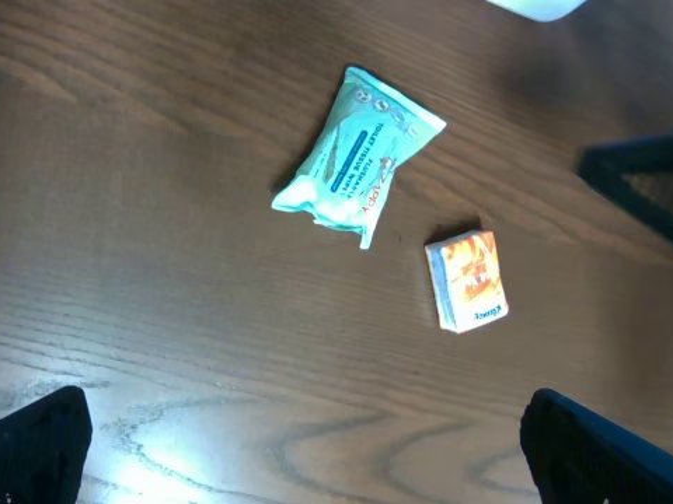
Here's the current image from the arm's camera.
Which is closest to the camera between the point at (23,412) and the point at (166,111)?
The point at (23,412).

Find out if the packet @ (358,147) is farther than 6.8 inches from the camera
Answer yes or no.
Yes.

Compared with the point at (131,41), is the point at (439,368) closer to the camera? Answer yes or no.
No.

From where the camera stands, is the point at (522,62) or the point at (649,157) closer?
The point at (649,157).

How far into the scene is the point at (70,401), counting from the camera?
3.4 inches.

Estimate the true distance between the packet @ (358,147) and the point at (439,368).
8.1 inches.

If I drew a straight line from the point at (23,412) to the point at (522,62), how long would it be?
18.0 inches.

